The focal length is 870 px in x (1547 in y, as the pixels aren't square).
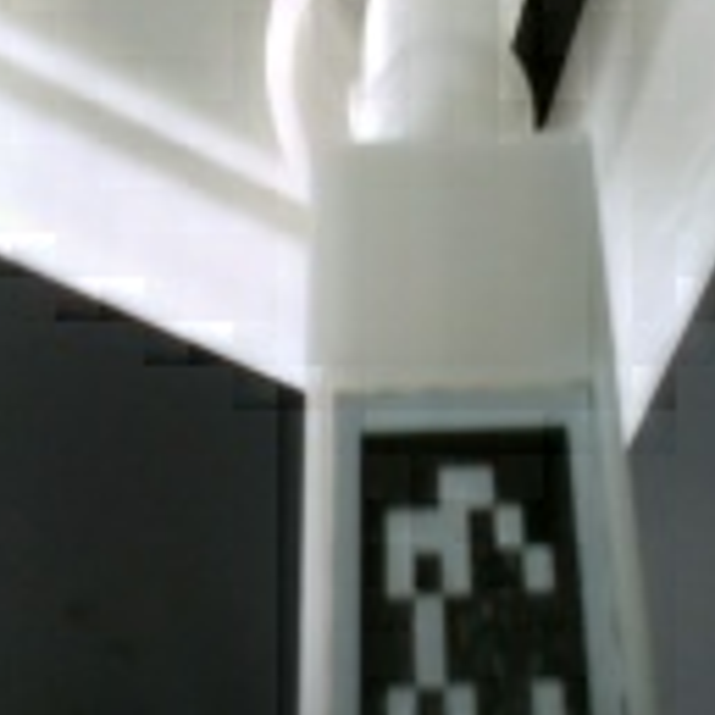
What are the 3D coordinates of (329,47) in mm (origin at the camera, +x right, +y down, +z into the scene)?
(-4, -28, 141)

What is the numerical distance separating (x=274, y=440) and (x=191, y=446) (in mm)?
21

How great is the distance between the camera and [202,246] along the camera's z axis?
0.473 feet

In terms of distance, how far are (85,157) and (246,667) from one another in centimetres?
13.7

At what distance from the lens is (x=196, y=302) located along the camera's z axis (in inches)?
5.88

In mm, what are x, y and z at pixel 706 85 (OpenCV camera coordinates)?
(49, -21, 121)

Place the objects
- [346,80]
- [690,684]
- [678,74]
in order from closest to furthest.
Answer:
[678,74]
[346,80]
[690,684]

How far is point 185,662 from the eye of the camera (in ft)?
0.849

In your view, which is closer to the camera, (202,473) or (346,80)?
(346,80)

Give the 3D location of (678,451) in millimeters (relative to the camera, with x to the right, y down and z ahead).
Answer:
(74, 12, 197)

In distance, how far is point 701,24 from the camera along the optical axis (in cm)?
11.8

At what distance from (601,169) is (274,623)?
142mm

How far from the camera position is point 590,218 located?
0.081m

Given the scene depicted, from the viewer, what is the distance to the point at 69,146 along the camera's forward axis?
13.9 centimetres

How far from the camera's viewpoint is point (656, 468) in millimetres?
200

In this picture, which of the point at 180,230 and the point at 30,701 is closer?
the point at 180,230

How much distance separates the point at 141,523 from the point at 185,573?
15 mm

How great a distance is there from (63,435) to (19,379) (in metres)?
0.013

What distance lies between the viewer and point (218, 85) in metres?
0.140

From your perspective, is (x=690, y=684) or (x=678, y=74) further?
(x=690, y=684)

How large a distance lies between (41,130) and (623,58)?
0.285 feet

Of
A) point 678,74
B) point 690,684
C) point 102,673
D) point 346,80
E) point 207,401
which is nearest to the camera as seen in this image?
point 678,74

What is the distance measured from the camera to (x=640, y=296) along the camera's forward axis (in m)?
0.139
